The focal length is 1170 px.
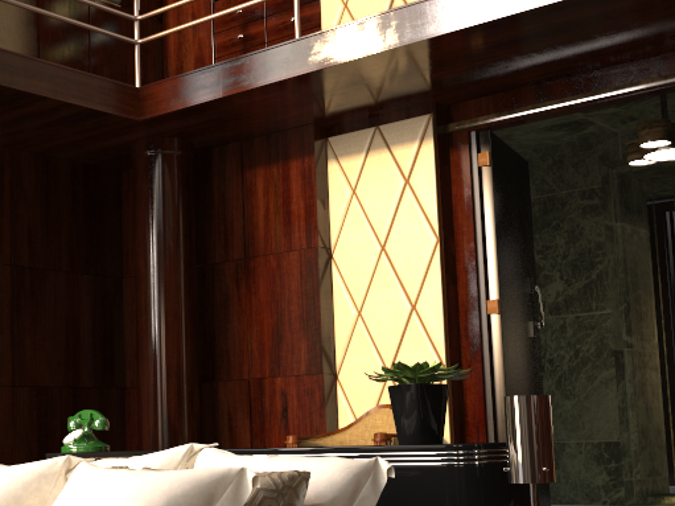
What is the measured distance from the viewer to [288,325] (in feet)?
18.7

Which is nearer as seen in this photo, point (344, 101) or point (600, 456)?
point (344, 101)

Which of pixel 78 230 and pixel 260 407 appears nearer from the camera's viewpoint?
pixel 260 407

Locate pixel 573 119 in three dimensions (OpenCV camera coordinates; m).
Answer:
(1.23, -0.70, 6.32)

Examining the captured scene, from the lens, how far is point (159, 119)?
5.52m

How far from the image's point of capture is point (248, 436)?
18.9ft

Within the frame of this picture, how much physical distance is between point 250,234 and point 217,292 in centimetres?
36

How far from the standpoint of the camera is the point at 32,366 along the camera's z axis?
5806mm

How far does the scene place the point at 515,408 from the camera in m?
2.46

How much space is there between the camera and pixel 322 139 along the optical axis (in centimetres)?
578

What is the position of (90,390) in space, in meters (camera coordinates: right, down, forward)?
(-1.31, 0.73, 6.11)

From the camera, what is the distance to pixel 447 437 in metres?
5.24

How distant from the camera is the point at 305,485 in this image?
8.07 feet

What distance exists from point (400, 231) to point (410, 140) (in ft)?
1.39

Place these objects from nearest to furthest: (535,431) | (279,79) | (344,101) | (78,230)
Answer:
(535,431) → (279,79) → (344,101) → (78,230)

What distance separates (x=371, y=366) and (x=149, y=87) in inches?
66.0

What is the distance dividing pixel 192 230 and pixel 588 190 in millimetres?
2283

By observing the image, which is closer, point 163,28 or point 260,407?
point 260,407

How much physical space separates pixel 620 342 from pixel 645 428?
50 centimetres

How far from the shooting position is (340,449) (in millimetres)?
2858

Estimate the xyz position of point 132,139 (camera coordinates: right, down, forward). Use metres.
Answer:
(-1.03, -0.57, 5.85)

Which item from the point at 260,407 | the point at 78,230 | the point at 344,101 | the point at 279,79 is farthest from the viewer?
the point at 78,230

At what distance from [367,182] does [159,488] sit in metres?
3.45
